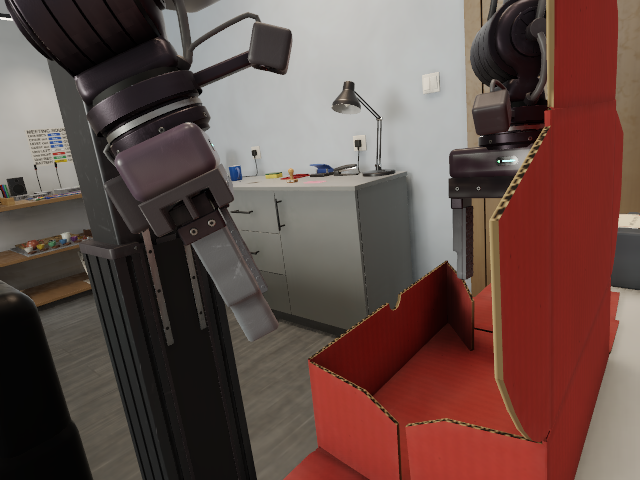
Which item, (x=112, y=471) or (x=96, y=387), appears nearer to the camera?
(x=112, y=471)

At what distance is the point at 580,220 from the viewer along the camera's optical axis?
0.236m

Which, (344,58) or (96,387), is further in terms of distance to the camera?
(344,58)

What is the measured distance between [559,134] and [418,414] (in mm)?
250

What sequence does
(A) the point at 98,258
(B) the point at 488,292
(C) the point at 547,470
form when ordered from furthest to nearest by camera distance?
(A) the point at 98,258 → (B) the point at 488,292 → (C) the point at 547,470

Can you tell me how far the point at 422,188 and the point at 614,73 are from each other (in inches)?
72.27

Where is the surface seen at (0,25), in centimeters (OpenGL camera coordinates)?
(-246.9, 165.8, -321.3)

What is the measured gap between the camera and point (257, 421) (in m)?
1.595

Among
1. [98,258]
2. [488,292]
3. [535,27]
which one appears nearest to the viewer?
[535,27]

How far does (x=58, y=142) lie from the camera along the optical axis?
3.565 m

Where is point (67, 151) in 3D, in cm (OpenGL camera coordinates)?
(-220.0, 77.1, -362.2)

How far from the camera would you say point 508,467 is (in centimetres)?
21.6

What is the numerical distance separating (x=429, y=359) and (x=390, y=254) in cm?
169.1

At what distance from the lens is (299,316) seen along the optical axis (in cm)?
230.5

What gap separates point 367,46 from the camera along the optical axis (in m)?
2.115

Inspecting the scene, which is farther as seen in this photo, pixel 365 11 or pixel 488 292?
pixel 365 11

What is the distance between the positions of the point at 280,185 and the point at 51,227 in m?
2.545

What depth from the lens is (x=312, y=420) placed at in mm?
1564

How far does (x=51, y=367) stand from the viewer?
0.886 m

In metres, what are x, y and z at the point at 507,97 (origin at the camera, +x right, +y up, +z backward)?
(0.137, 0.104, -0.303)

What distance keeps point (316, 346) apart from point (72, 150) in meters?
1.693

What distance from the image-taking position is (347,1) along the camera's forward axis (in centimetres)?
212.2

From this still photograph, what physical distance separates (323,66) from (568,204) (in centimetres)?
232.2
